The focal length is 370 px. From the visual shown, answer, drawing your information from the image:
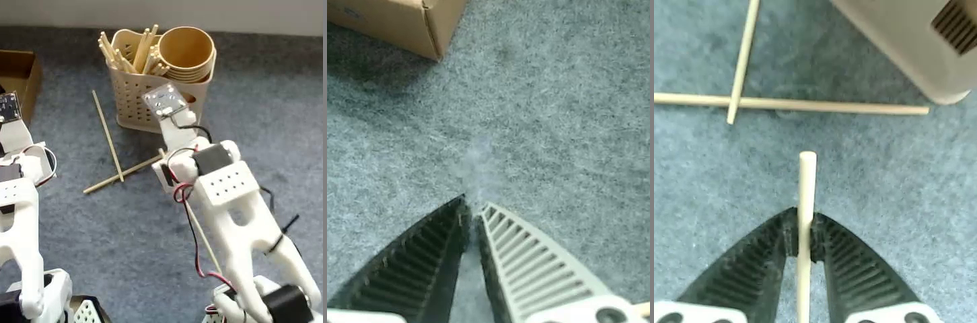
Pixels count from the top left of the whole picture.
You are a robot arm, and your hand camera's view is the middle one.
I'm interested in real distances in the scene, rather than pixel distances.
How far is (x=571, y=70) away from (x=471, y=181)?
75 millimetres

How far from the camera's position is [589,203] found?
179 mm

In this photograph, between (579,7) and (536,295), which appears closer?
(536,295)

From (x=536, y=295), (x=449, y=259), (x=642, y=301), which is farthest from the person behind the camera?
(x=642, y=301)

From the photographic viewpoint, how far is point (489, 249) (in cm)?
11.4

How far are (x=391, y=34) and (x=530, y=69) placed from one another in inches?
2.71

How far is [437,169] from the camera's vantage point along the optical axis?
0.18 metres

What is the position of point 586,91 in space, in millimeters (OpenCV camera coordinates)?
(49, -35, 185)

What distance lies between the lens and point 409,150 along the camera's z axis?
18.1 centimetres

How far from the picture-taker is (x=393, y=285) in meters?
0.09

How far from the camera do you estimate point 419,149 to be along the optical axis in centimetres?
18.2

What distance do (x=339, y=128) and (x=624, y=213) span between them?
5.65 inches

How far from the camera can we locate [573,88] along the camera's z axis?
185 millimetres

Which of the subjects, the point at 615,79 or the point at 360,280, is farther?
the point at 615,79

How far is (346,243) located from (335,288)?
0.02 meters

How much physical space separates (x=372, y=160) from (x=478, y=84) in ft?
0.21

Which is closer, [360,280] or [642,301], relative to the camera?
[360,280]

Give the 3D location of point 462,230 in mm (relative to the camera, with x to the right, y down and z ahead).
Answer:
(-9, 24, 130)

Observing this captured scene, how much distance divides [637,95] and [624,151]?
0.03 m

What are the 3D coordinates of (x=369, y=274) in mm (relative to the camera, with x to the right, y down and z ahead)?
(-29, 27, 92)

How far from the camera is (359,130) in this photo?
0.18 metres

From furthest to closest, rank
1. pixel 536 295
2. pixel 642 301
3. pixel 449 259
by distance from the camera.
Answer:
pixel 642 301 > pixel 449 259 > pixel 536 295

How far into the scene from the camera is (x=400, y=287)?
0.300 ft
